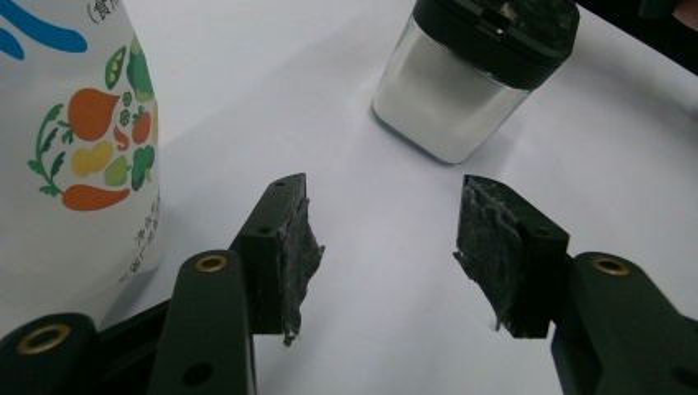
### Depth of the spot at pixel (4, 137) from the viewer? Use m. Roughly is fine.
about 0.07 m

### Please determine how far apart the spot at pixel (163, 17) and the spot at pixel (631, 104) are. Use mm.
about 396 mm

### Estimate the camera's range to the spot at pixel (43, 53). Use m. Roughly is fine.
about 0.07 m

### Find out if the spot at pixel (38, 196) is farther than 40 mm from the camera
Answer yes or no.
yes

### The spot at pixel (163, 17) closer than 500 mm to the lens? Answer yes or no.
yes

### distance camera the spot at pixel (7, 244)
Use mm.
about 77 mm

